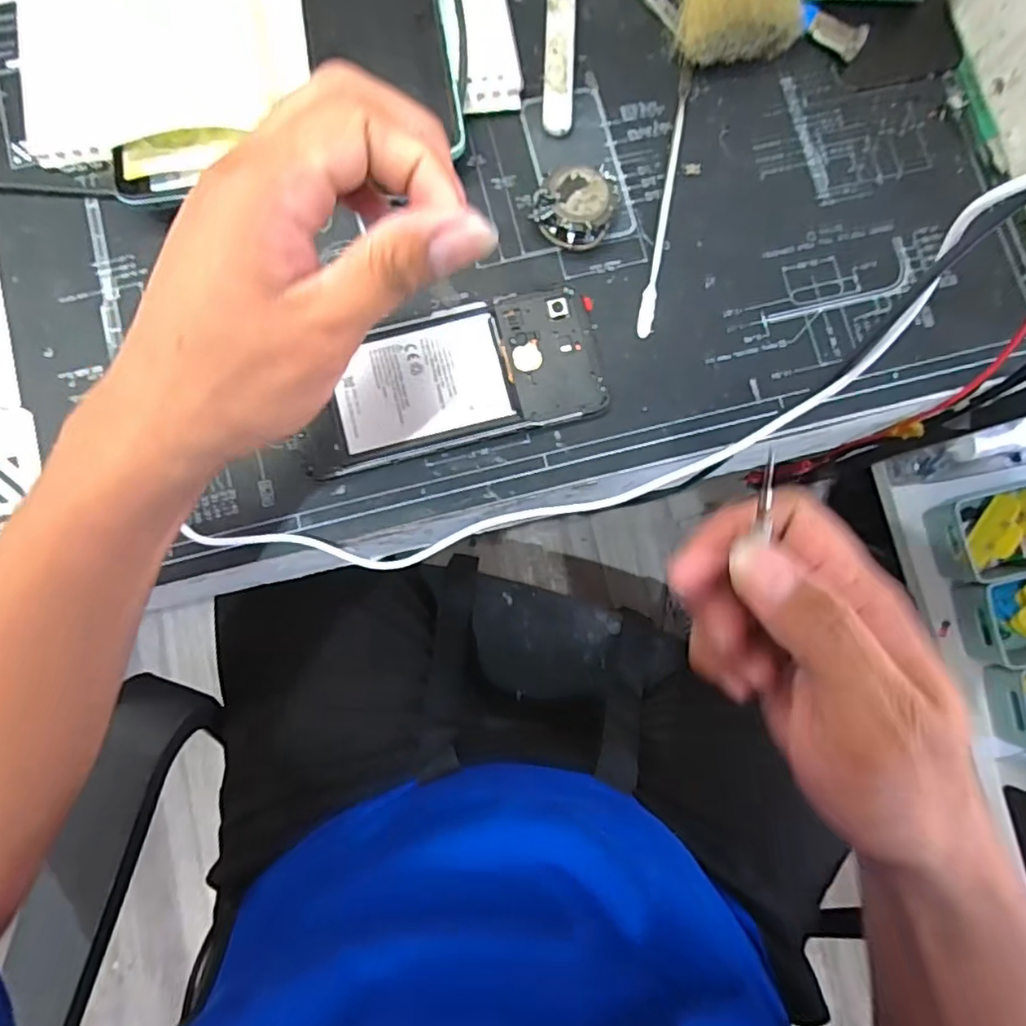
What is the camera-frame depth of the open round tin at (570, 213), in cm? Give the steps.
Edges: (531, 206), (617, 206)
Actual span parallel to the image plane ~ 4.5 cm
Span in pixels = 617 - 531 = 86 px
Focal length ~ 620 px
Depth = focal length * actual span / span in pixels = 620 * 4.5 / 86 = 32.4 cm
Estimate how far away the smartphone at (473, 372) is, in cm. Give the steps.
Edges: (304, 436), (600, 366)
Actual span parallel to the image plane ~ 15.7 cm
Span in pixels = sqrt((600 - 304)**2 + (436 - 366)**2) = 304 px
Depth = focal length * actual span / span in pixels = 620 * 15.7 / 304 = 32.0 cm
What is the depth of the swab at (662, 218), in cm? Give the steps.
Edges: (688, 66), (642, 339)
Actual span parallel to the image plane ~ 15.0 cm
Span in pixels = sqrt((688 - 642)**2 + (339 - 66)**2) = 277 px
Depth = focal length * actual span / span in pixels = 620 * 15.0 / 277 = 33.6 cm
